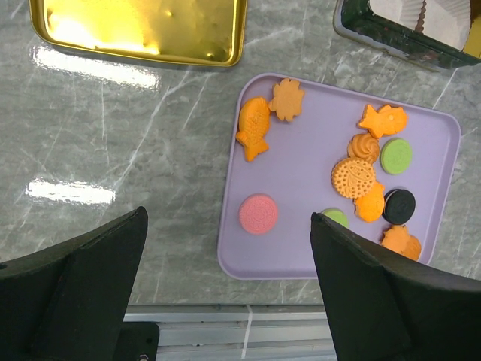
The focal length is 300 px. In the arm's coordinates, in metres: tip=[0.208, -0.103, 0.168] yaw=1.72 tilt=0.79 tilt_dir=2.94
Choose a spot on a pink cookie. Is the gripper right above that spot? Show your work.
Pink cookie: at (258, 210)
Going straight down, the gripper lands at: (183, 176)
Offset right in the picture ≈ 0.077 m
Offset up in the picture ≈ -0.038 m
Picture right, in the arm's axes = (cos(yaw), sin(yaw)) = (cos(1.72), sin(1.72)) = (-0.149, 0.989)
Picture up, in the arm's axes = (-sin(yaw), cos(yaw)) = (-0.989, -0.149)
Move = offset right · picture right + offset up · picture up = 0.077 · (-0.149, 0.989) + (-0.038) · (-0.989, -0.149) = (0.026, 0.082) m
New position = tip + move = (0.208, -0.103) + (0.026, 0.082) = (0.234, -0.021) m
Length of the move = √(0.026² + 0.082²) = 0.086 m
Lined up (within 0.02 m)? 0.086 ≥ 0.02, so no
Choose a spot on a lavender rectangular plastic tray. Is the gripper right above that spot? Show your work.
Lavender rectangular plastic tray: at (293, 172)
Going straight down, the gripper lands at: (183, 176)
Offset right in the picture ≈ 0.121 m
Offset up in the picture ≈ 0.002 m
Picture right, in the arm's axes = (cos(yaw), sin(yaw)) = (cos(1.72), sin(1.72)) = (-0.149, 0.989)
Picture up, in the arm's axes = (-sin(yaw), cos(yaw)) = (-0.989, -0.149)
Move = offset right · picture right + offset up · picture up = 0.121 · (-0.149, 0.989) + 0.002 · (-0.989, -0.149) = (-0.020, 0.119) m
New position = tip + move = (0.208, -0.103) + (-0.020, 0.119) = (0.188, 0.016) m
Length of the move = √((-0.020)² + 0.119²) = 0.121 m
Lined up (within 0.02 m)? 0.121 ≥ 0.02, so no
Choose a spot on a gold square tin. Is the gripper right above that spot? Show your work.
Gold square tin: at (179, 31)
Going straight down, the gripper lands at: (183, 176)
Offset right in the picture ≈ -0.004 m
Offset up in the picture ≈ 0.136 m
Picture right, in the arm's axes = (cos(yaw), sin(yaw)) = (cos(1.72), sin(1.72)) = (-0.149, 0.989)
Picture up, in the arm's axes = (-sin(yaw), cos(yaw)) = (-0.989, -0.149)
Move = offset right · picture right + offset up · picture up = -0.004 · (-0.149, 0.989) + 0.136 · (-0.989, -0.149) = (-0.134, -0.024) m
New position = tip + move = (0.208, -0.103) + (-0.134, -0.024) = (0.074, -0.127) m
Length of the move = √((-0.134)² + (-0.024)²) = 0.136 m
Lined up (within 0.02 m)? 0.136 ≥ 0.02, so no
